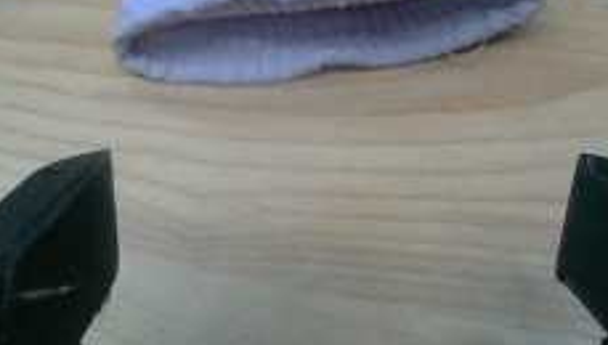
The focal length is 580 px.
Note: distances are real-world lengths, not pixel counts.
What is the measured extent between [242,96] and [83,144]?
4.6 centimetres

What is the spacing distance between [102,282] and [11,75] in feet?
0.380

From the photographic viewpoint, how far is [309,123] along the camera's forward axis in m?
0.157

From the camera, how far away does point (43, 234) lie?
70mm

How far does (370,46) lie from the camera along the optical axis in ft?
0.542

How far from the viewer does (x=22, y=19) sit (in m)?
0.192

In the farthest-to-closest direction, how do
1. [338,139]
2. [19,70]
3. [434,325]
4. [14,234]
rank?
[19,70] > [338,139] > [434,325] > [14,234]

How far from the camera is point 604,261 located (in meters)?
0.085

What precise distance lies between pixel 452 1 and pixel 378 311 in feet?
0.302

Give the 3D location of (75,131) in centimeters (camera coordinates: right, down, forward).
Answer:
(-6.5, -1.2, 16.0)

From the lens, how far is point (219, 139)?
156 mm

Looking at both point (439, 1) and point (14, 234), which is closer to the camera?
point (14, 234)

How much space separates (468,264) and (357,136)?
4.4 cm

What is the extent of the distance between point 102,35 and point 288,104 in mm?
71

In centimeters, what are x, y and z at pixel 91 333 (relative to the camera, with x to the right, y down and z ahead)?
(-4.6, 3.5, 12.5)

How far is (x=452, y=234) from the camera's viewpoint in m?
0.134

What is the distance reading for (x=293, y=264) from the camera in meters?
0.131

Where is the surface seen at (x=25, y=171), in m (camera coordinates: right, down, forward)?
(-0.076, 0.000, 0.153)

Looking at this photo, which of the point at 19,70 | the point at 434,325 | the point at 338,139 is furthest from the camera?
the point at 19,70

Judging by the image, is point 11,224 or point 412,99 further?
point 412,99

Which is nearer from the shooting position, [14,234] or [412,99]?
[14,234]

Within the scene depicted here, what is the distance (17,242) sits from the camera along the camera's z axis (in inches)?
2.59
